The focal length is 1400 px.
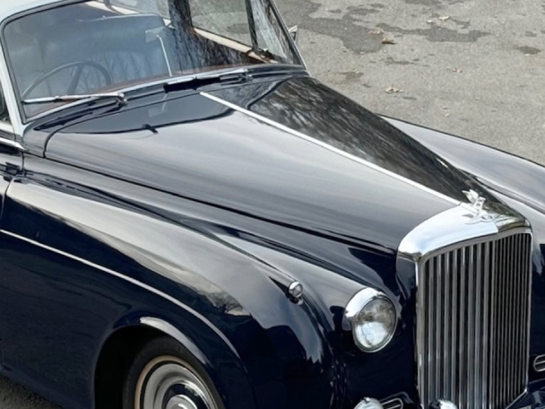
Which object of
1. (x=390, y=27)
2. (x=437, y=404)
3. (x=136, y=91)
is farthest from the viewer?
(x=390, y=27)

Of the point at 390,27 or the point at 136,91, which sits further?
the point at 390,27

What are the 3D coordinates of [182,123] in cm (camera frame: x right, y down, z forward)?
(-36, -32, 557)

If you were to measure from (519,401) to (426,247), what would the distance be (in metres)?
0.74

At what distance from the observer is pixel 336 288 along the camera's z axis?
15.5 ft

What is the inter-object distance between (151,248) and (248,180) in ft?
1.69

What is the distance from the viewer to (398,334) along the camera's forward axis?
476 centimetres

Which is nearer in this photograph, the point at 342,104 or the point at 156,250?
the point at 156,250

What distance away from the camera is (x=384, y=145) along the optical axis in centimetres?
562

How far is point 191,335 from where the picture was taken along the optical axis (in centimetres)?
471

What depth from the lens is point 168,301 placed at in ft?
15.7

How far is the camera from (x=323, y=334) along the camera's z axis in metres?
4.63

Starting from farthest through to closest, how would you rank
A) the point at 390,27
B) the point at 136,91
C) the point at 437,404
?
1. the point at 390,27
2. the point at 136,91
3. the point at 437,404

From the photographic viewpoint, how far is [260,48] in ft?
20.7

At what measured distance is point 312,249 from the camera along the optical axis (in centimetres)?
490

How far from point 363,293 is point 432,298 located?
29 cm

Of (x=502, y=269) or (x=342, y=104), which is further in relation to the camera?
(x=342, y=104)

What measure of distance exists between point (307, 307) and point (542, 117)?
16.2 feet

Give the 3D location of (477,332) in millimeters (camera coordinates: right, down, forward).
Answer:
(715, 448, 4994)

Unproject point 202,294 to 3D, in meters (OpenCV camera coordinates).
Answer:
(-0.24, 0.30, 4.69)

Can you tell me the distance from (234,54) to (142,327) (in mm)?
1650

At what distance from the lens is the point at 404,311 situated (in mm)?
4784

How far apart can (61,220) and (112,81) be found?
80cm
